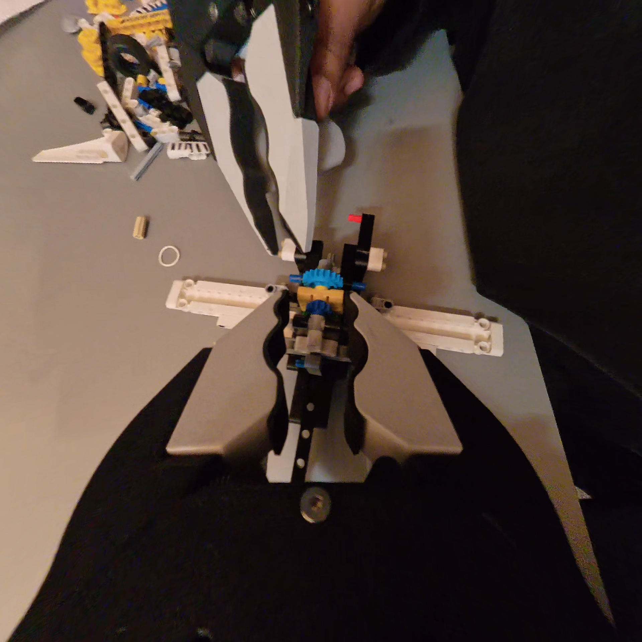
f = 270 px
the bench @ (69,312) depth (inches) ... 8.3
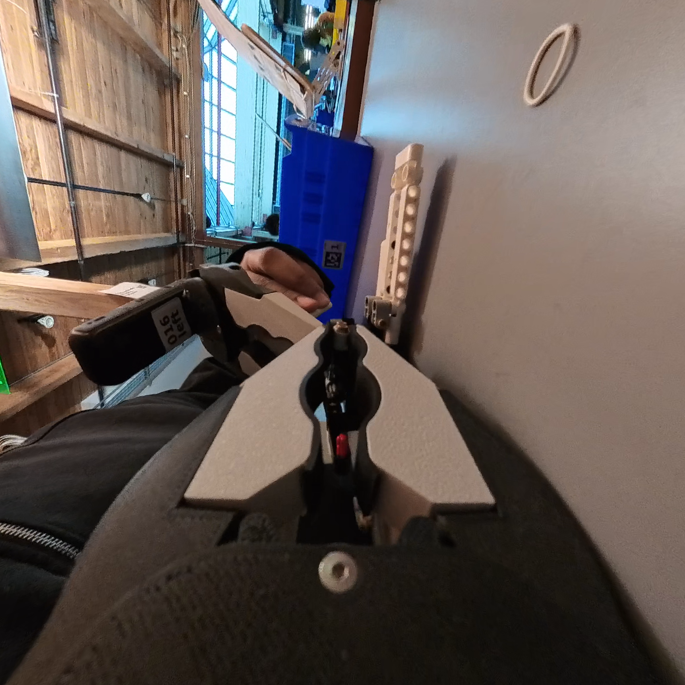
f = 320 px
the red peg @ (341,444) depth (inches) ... 5.7
